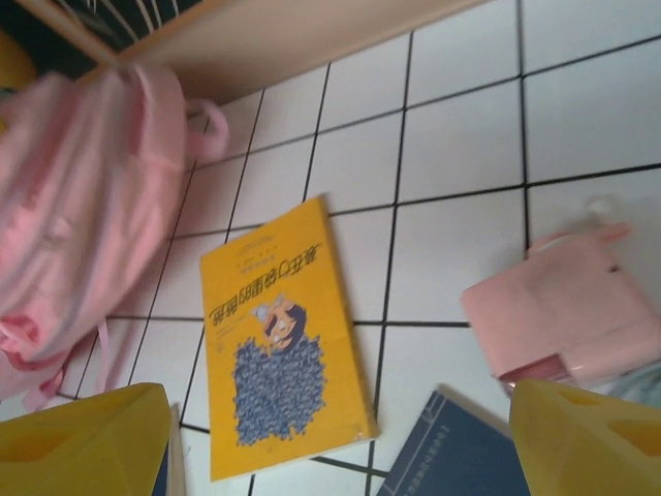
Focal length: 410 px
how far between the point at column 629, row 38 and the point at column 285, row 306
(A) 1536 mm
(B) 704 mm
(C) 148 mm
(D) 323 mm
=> (D) 323 mm
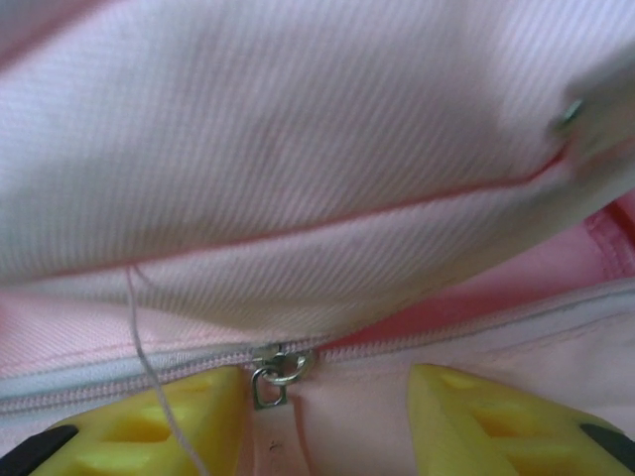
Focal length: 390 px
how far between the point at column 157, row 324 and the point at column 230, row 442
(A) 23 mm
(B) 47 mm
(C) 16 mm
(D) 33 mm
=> (D) 33 mm
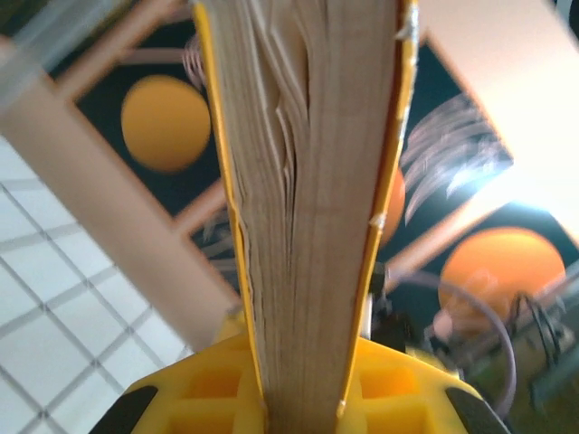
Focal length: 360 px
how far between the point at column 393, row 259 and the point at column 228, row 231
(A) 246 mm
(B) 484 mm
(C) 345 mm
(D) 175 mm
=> (C) 345 mm
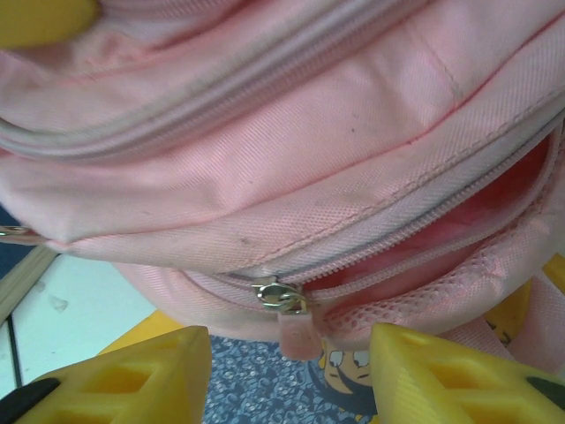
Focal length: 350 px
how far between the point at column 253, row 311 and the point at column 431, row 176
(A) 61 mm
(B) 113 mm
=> (A) 61 mm
